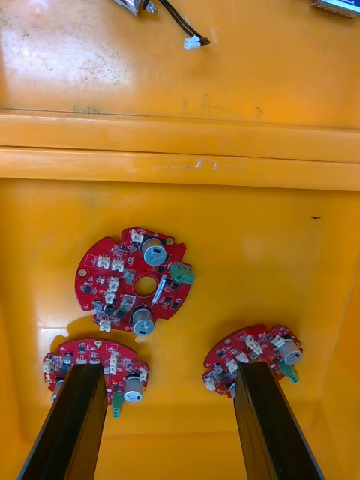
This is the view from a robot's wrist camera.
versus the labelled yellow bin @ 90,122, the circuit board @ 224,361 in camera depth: farther
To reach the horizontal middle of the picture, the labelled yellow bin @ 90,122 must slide right.
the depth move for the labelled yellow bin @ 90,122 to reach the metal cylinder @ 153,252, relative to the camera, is farther
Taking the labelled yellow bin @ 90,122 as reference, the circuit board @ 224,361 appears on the right side in the photo.
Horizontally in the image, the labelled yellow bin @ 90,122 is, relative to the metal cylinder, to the left.
